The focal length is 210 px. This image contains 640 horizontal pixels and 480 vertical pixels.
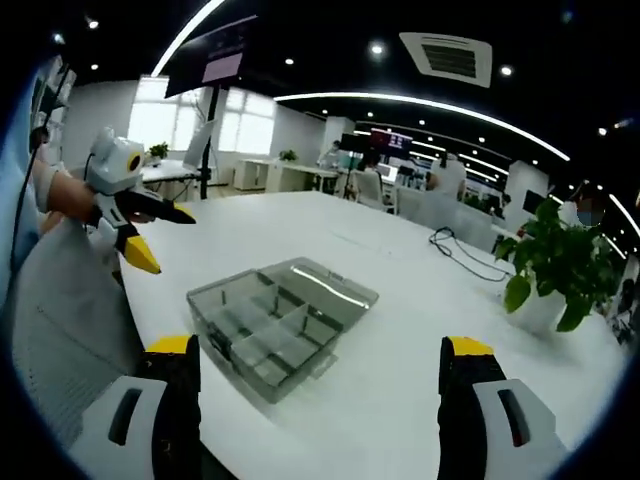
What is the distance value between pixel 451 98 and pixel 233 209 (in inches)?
167.37

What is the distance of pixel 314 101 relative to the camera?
4.804 m

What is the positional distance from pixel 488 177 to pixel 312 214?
608.1 centimetres

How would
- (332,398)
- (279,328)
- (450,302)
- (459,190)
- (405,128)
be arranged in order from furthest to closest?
(405,128) → (459,190) → (450,302) → (279,328) → (332,398)

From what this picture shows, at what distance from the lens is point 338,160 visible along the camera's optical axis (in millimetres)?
4165

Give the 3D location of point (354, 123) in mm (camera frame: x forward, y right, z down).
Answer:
(5326, 968, -3483)

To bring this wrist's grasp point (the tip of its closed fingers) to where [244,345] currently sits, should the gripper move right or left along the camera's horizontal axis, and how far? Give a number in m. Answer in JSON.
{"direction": "left", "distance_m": 0.077}

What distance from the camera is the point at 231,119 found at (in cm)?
406.8

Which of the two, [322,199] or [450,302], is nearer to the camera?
[450,302]

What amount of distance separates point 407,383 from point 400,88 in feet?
14.889

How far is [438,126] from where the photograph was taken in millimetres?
4111

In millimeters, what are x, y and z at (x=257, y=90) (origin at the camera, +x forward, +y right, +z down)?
(4148, -1605, -3908)

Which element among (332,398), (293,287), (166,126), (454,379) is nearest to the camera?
(454,379)

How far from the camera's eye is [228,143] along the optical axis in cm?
426.5

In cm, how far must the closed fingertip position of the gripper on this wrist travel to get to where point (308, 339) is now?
14.2

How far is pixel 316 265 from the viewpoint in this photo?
0.380m

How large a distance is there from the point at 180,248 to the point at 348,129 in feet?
19.302

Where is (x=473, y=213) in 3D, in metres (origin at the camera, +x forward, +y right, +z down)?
(0.953, 0.855, -0.174)

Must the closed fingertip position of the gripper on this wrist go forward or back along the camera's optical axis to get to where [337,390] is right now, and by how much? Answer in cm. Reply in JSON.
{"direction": "forward", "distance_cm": 6.3}

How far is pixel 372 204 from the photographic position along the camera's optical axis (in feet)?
7.178

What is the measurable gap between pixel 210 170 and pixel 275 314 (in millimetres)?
947

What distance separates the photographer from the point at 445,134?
423.1cm

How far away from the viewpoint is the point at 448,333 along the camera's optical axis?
0.958ft

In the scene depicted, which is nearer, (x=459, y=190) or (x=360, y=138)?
(x=459, y=190)

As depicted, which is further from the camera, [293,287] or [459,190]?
[459,190]

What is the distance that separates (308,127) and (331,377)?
6648mm

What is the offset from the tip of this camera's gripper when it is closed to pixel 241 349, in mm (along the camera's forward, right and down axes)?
(51, -81, 40)
